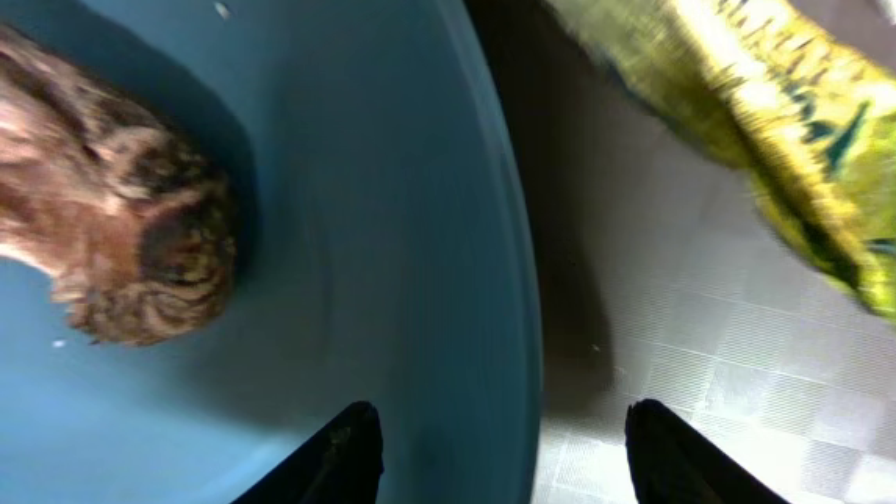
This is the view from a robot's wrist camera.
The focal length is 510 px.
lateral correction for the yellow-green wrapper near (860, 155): right
